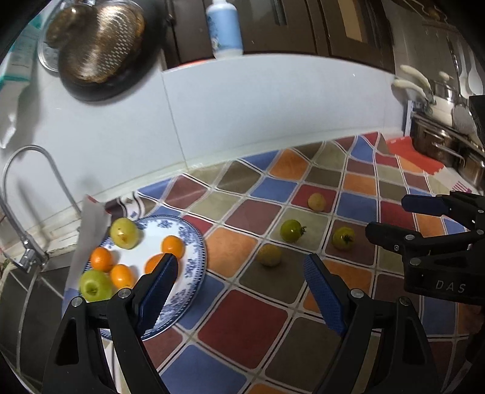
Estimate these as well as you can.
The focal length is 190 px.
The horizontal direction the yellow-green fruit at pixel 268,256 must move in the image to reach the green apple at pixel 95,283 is left.
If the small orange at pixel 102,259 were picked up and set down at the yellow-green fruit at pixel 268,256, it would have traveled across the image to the right.
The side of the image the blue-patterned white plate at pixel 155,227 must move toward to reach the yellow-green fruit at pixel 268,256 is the right.
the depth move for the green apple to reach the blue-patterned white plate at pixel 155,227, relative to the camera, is farther
